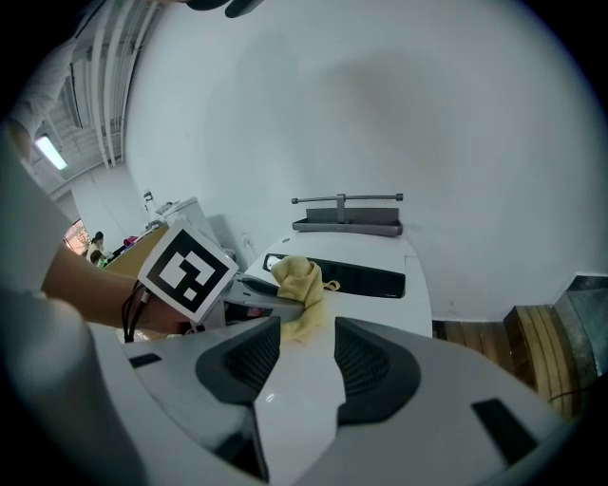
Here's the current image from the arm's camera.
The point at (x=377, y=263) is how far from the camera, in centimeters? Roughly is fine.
approximately 24 cm

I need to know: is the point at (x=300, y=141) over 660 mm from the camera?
no

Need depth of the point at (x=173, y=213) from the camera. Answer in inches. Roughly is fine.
approximately 21 in

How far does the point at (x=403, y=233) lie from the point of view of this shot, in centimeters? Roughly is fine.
approximately 37 cm

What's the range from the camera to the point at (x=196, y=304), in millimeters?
approximately 104 mm

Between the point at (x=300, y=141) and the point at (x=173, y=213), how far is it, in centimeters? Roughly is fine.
approximately 66 cm

